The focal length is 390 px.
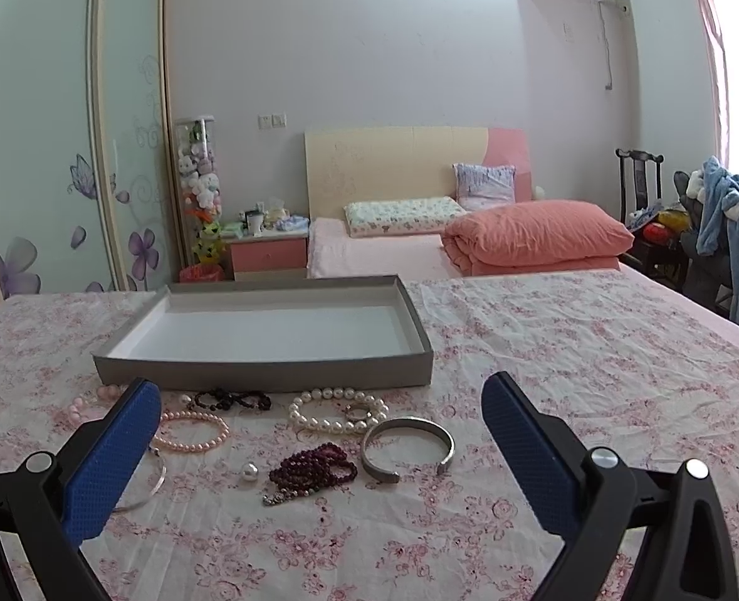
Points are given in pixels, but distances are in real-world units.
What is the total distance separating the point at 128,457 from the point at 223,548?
14.9cm

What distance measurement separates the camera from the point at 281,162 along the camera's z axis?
2245 mm

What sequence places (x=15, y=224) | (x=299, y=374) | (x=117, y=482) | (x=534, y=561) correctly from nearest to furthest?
(x=117, y=482) → (x=534, y=561) → (x=299, y=374) → (x=15, y=224)

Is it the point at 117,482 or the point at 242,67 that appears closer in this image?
the point at 117,482

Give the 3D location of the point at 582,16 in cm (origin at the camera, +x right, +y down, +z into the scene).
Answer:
(175.3, -209.3, 204.1)

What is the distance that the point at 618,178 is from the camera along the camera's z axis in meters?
2.544

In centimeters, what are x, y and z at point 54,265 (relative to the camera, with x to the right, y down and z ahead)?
(-114.5, -10.5, 106.9)

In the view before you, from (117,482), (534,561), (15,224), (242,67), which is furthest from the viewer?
(242,67)

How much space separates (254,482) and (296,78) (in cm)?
237.7

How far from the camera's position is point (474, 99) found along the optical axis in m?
2.230

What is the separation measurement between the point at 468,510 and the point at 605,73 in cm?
329.4

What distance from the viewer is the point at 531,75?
2.199 m

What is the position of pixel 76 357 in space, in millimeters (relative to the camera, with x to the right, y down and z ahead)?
(-342, 77, 360)

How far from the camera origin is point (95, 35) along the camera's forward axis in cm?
107.2

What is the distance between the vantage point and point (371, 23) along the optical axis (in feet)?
6.483

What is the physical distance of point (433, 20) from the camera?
200.2 centimetres

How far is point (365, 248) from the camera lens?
1789 millimetres

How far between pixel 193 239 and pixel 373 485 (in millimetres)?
2327

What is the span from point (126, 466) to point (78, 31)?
1.867 meters

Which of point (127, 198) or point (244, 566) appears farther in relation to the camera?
point (127, 198)

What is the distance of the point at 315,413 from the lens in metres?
0.307

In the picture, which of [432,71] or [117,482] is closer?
[117,482]

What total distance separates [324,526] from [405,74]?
2479 millimetres
